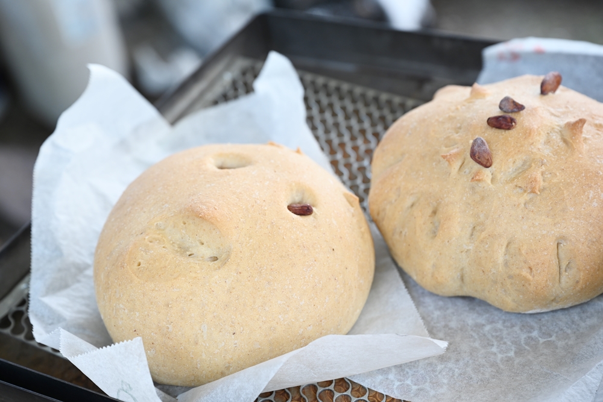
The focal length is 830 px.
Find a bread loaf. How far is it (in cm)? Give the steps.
Location: (231, 260)
Edges: (96, 293), (366, 226)
Apparent size = sqrt((366 - 96)^2 + (293 - 226)^2) = 278 px
Physical size ≈ 16.0 cm
Distance from the camera = focal length * physical size / apparent size = 830 * 16.0 / 278 = 47.8 cm
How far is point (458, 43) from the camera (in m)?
0.65
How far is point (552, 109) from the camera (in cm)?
50.6
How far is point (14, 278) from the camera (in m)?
0.54
